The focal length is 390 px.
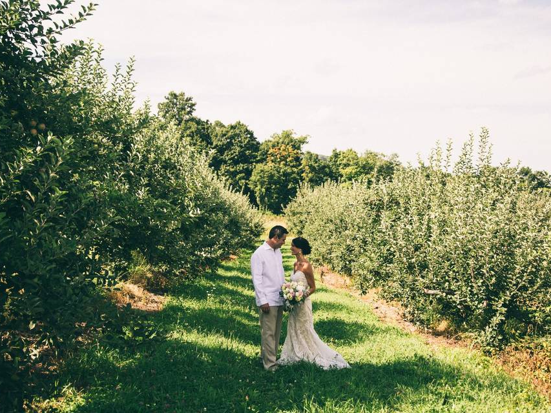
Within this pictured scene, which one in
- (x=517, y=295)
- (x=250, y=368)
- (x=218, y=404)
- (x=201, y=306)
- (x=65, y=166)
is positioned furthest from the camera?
(x=201, y=306)

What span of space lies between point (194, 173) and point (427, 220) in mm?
7192

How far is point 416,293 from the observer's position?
416 inches

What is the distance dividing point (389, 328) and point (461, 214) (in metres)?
4.15

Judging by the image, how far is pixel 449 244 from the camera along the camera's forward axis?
938 cm

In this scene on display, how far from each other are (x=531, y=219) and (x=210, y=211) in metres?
11.0

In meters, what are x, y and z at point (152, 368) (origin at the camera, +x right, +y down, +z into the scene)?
(-2.20, 2.90, 6.92)

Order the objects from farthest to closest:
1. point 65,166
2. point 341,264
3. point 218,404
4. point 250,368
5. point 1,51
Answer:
point 341,264 → point 250,368 → point 218,404 → point 1,51 → point 65,166

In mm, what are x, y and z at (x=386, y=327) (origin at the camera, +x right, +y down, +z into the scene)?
(3338, 3636, 11565)

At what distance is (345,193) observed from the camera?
21895 mm

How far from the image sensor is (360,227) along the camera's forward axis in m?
16.2

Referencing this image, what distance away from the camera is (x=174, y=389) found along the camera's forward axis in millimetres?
6296

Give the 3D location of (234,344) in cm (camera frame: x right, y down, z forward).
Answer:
(-94, 313, 879)

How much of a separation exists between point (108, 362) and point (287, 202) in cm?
6111

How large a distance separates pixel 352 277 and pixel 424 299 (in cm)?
892

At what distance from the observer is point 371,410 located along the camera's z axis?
5871 mm

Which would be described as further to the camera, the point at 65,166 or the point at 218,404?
the point at 218,404

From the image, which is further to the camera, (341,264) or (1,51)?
(341,264)

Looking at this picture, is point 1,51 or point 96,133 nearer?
point 1,51

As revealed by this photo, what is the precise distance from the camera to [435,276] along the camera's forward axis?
10056 mm

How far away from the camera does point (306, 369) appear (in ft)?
24.4

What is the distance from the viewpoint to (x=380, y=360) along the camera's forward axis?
826 cm

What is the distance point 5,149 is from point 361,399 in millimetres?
6054
